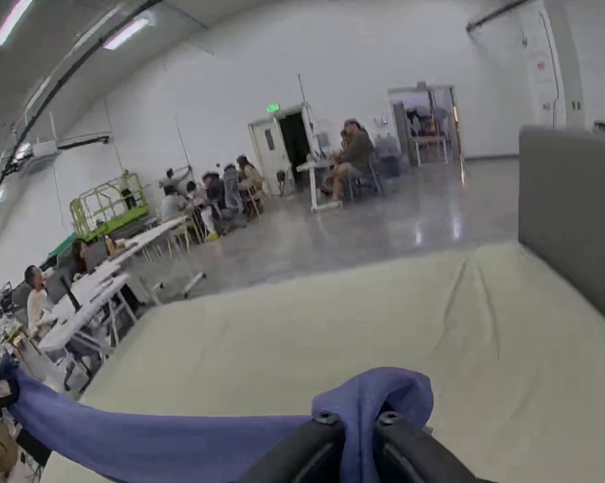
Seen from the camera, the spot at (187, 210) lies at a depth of 4.623 m.
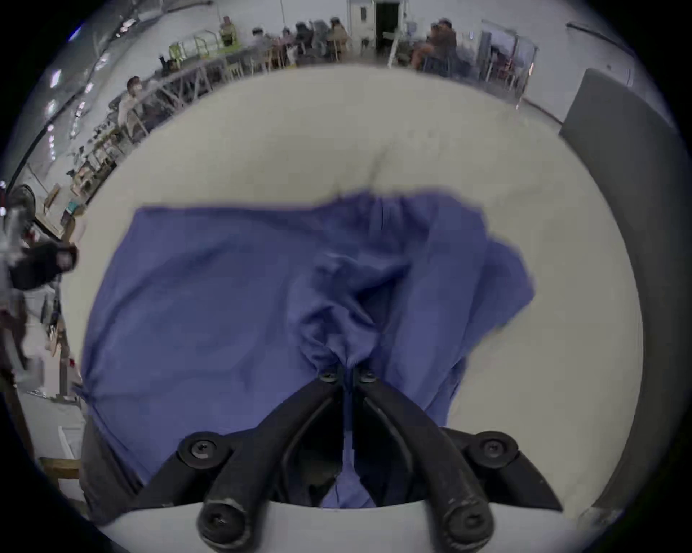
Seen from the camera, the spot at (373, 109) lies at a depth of 0.326 m.
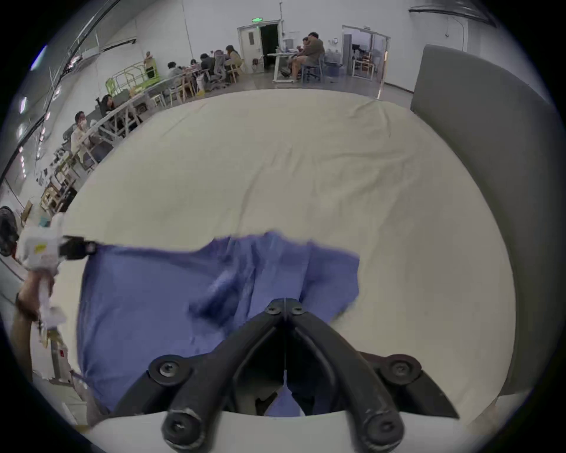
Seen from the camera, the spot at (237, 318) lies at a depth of 0.178 m.
